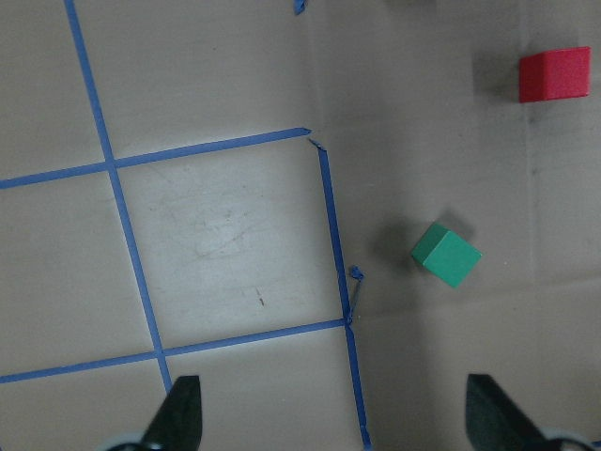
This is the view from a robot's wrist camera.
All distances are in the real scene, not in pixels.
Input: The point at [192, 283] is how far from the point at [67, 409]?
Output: 9.3 in
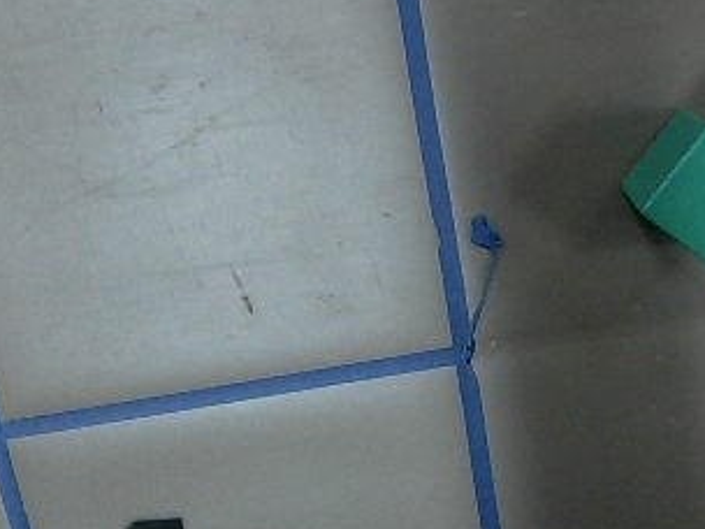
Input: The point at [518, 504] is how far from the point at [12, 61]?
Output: 13.1 in
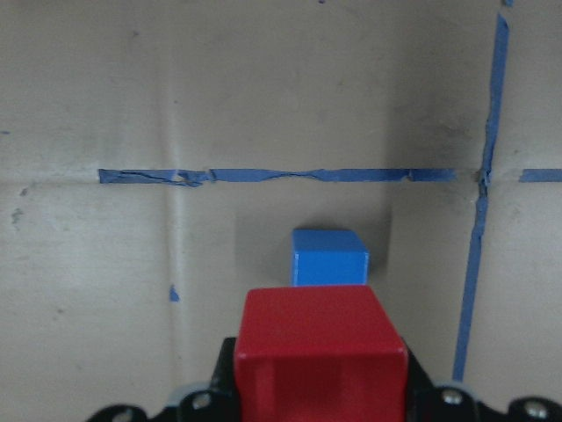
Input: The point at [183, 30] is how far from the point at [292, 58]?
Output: 3.1 in
